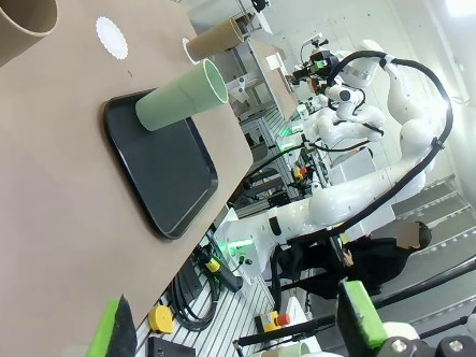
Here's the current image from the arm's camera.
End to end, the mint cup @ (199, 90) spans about 7 in.
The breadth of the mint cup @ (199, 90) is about 3 in.
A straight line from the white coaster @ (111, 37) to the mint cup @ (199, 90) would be 9 in long.
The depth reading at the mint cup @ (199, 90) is 25 in.
